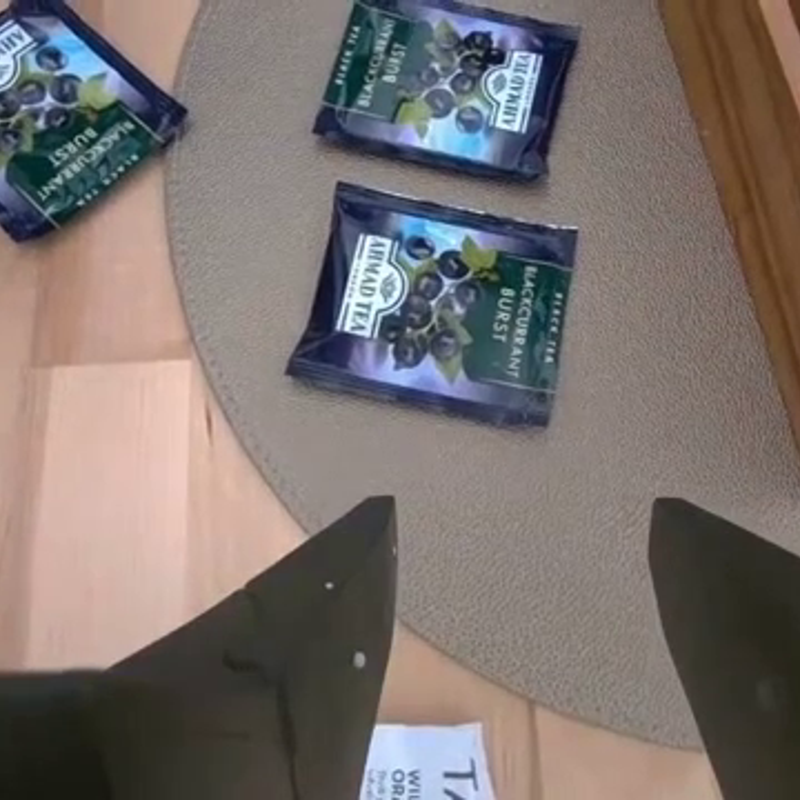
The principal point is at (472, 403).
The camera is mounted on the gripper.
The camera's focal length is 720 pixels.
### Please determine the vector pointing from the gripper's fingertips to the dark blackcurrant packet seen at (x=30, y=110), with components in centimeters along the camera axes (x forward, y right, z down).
(11.3, -14.7, -10.9)

